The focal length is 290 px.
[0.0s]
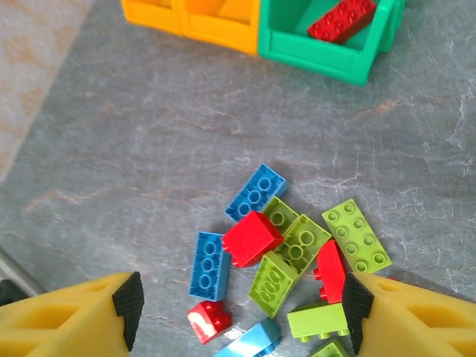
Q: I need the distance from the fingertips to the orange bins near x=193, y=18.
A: 13.7 inches
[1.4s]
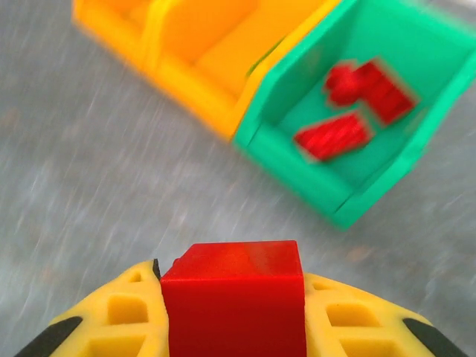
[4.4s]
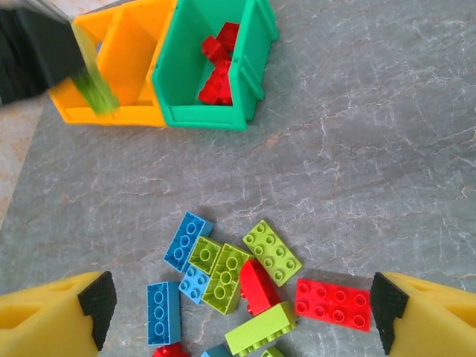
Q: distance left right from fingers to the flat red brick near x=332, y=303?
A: right 3.1 inches
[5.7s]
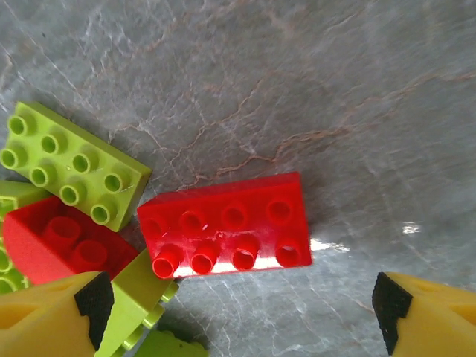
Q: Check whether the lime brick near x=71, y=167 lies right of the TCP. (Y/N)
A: N
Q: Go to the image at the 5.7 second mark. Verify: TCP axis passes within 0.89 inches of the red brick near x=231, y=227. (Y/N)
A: Y
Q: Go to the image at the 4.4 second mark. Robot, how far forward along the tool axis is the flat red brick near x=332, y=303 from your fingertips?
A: 4.3 inches
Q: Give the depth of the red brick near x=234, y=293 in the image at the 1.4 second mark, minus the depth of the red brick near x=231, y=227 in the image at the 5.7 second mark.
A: -1.5 inches
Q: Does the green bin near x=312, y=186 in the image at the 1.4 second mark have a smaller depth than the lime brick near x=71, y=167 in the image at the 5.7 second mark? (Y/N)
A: N
